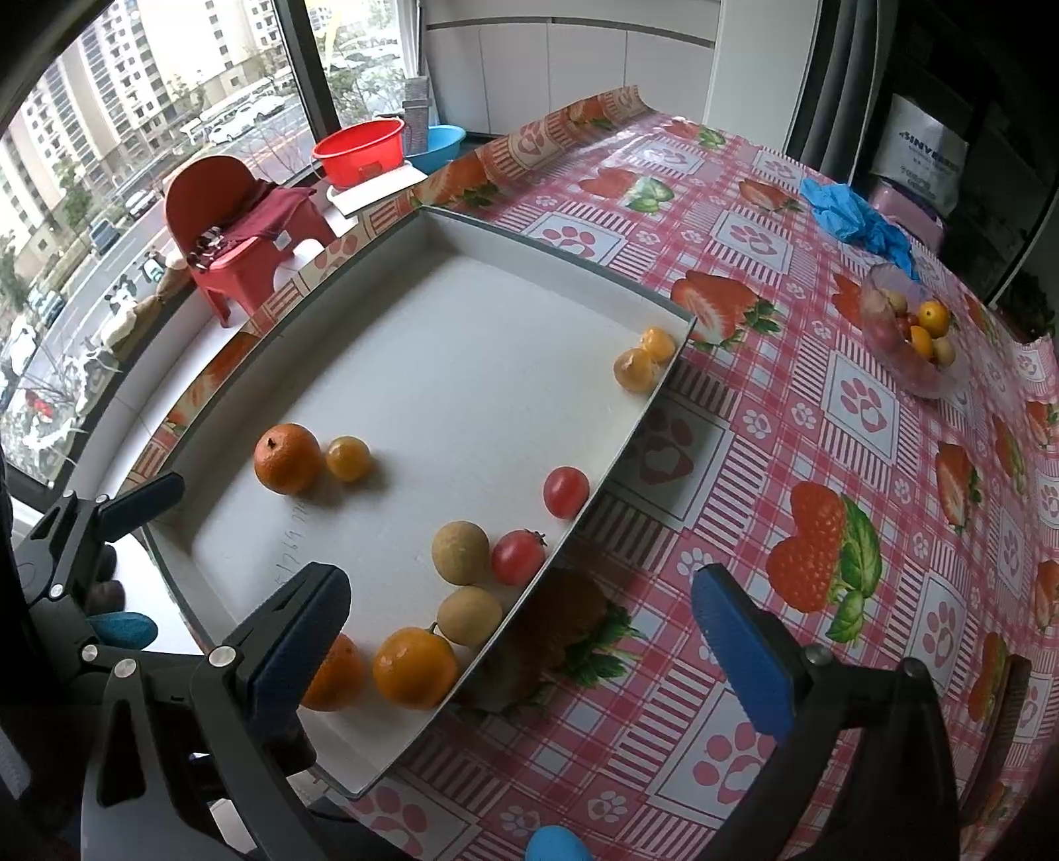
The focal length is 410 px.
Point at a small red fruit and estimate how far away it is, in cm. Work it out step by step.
Position in the image: (564, 485)
Endpoints: (553, 515), (576, 469)
Span in pixels = √((576 - 553)² + (515 - 469)²) = 51 px
Real span ≈ 2.4 cm
Distance = focal length · real span / span in pixels = 410 · 2.4 / 51 = 19.3 cm
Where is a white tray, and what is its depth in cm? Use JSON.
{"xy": [461, 345], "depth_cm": 24.1}
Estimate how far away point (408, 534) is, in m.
0.19
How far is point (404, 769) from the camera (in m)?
0.15
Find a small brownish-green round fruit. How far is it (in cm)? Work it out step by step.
Position in the image: (461, 545)
Endpoints: (460, 520), (460, 585)
Span in pixels = 585 - 520 = 65 px
Real span ≈ 2.8 cm
Distance = focal length · real span / span in pixels = 410 · 2.8 / 65 = 17.7 cm
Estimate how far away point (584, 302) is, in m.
0.25
